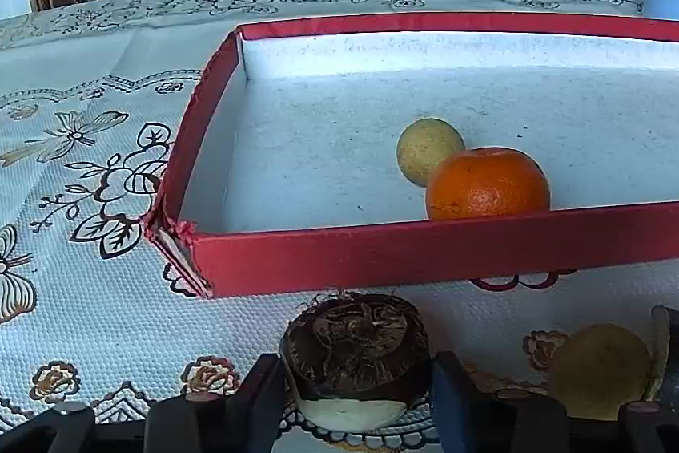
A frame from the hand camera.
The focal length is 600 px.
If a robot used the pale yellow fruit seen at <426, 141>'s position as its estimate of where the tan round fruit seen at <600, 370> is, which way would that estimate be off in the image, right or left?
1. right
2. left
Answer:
2
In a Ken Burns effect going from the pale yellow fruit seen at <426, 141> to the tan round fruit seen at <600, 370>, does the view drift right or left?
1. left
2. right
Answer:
2
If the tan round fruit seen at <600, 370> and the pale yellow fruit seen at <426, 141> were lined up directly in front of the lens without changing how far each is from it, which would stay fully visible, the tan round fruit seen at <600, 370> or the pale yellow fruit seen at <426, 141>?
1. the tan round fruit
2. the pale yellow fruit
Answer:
1
